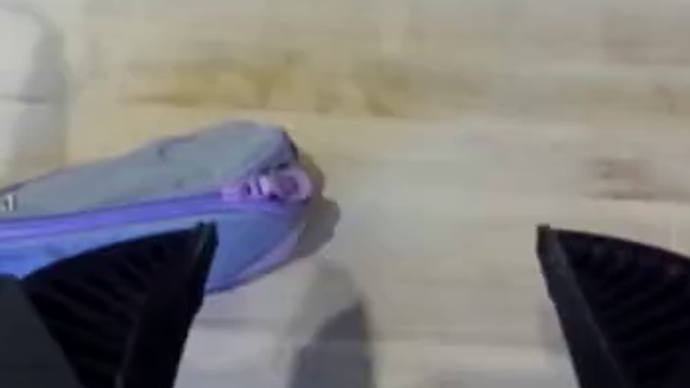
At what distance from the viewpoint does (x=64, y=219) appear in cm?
32.9

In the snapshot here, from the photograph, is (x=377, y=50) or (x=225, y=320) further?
(x=377, y=50)

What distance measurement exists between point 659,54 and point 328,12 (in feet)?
0.708

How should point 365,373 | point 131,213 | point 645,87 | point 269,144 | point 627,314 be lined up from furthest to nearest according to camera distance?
1. point 645,87
2. point 365,373
3. point 269,144
4. point 131,213
5. point 627,314

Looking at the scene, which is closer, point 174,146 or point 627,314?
point 627,314

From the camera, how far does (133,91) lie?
459 millimetres

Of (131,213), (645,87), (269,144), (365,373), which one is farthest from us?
(645,87)

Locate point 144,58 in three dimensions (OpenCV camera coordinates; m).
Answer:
(-0.128, -0.088, 0.466)

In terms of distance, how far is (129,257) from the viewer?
0.164m

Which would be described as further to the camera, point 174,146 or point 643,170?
point 643,170

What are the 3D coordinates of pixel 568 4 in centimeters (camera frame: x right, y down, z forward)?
(14.8, -12.5, 46.9)

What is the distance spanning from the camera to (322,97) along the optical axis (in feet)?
1.487

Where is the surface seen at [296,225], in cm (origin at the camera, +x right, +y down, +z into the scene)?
(-2.5, 1.6, 37.9)

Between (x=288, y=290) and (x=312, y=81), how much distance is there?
5.25 inches

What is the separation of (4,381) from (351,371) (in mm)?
295

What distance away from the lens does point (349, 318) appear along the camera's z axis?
16.19 inches

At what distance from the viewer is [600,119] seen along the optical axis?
0.443 meters

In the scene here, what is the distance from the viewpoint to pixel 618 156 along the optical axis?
0.435 metres

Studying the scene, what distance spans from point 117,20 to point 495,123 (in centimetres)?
25.4

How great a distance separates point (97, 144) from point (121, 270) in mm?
312

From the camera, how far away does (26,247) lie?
329 millimetres

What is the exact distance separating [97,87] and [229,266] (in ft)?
0.548

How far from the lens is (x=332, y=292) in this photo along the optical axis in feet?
1.364
